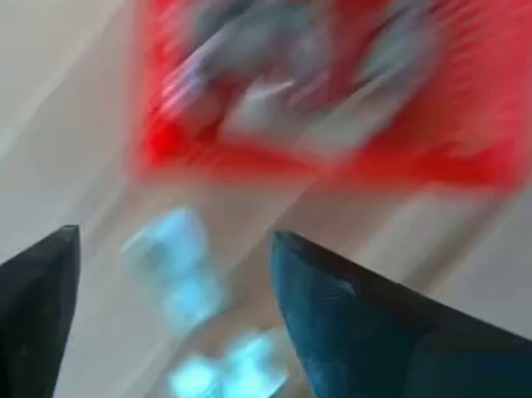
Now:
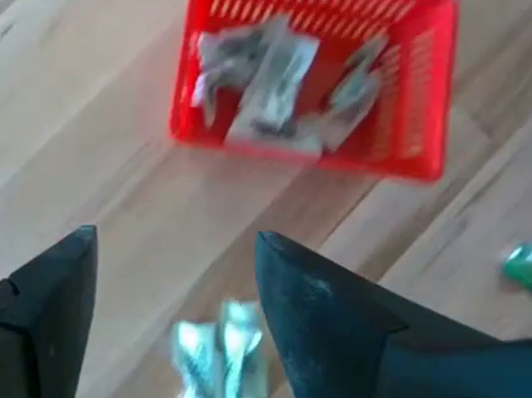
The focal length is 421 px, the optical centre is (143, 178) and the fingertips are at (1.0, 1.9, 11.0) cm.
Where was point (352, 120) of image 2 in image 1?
[395, 99]
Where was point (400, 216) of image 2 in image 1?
[449, 224]
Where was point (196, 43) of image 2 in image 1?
[162, 22]
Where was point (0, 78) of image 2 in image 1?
out of view
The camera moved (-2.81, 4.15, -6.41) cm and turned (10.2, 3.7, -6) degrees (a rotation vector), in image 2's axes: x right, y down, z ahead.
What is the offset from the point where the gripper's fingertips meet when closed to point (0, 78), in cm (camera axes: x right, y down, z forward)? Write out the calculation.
Match in image 1: out of view, so can't triangulate
Estimated depth ≈ 28.4 cm
Right of the camera = (x − centre x) × depth ÷ focal length = (0 − 143) × 28.4 ÷ 421 = -9.6 cm
Down from the camera = (y − centre y) × depth ÷ focal length = (78 − 178) × 28.4 ÷ 421 = -6.7 cm
Offset = (right, down, depth) − fingertips = (-9.6, -6.7, 28.4) − (1.0, 1.9, 11.0) = (-10.6, -8.6, 17.4) cm
Between the fingers? no
